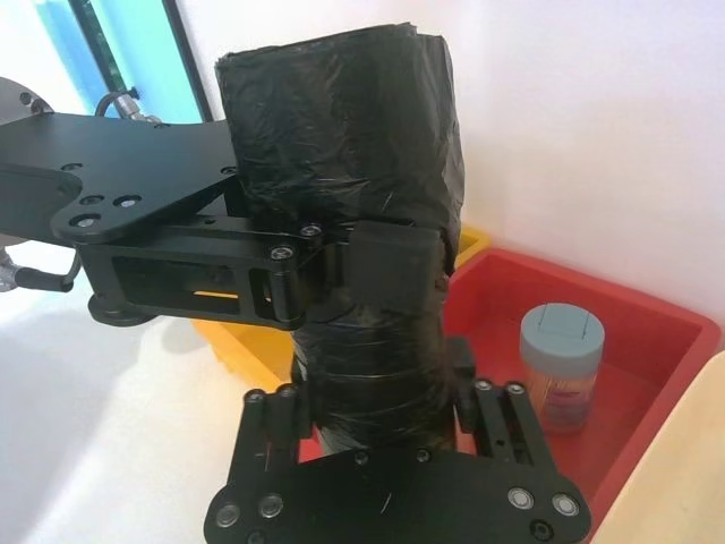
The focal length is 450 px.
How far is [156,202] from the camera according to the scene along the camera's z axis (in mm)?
98

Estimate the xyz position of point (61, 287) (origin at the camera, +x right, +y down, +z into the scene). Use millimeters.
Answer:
(-117, 6, 170)

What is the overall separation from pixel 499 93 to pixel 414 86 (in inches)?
11.59

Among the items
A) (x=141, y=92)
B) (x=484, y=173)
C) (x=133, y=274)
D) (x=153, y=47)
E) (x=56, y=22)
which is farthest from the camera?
(x=56, y=22)

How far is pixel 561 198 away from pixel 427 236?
0.30 m

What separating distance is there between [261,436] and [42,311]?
560 mm

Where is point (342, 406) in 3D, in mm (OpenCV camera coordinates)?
(-7, 42, 140)

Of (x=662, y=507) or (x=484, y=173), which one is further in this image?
(x=484, y=173)

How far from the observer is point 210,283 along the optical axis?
0.09 metres

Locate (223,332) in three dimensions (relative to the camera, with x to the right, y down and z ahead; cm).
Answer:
(-11.3, 4.9, 35.5)

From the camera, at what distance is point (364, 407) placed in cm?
13.9

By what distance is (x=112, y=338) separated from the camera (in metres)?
0.48

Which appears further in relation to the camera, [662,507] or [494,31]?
[494,31]

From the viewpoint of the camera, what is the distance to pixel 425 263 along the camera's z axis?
0.298 feet

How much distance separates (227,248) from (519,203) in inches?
13.35

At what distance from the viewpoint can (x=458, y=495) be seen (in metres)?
0.10

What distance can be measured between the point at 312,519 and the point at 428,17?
0.38m

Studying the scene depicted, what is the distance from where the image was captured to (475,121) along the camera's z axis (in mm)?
379

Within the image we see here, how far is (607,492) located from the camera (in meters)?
0.21

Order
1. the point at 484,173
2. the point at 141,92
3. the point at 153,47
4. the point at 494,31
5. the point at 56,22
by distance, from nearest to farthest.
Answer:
the point at 494,31
the point at 484,173
the point at 153,47
the point at 141,92
the point at 56,22

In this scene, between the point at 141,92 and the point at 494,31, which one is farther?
the point at 141,92

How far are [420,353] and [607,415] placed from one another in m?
0.25

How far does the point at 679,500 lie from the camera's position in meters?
0.26
